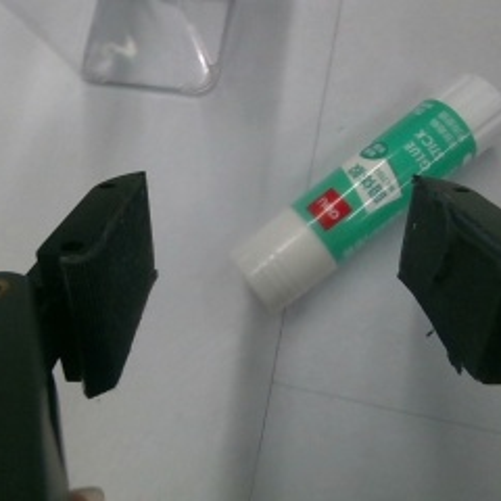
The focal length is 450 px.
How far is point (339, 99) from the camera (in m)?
0.168
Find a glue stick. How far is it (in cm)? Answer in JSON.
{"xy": [370, 191], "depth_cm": 13.8}
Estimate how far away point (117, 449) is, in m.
0.163
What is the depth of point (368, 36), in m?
0.169
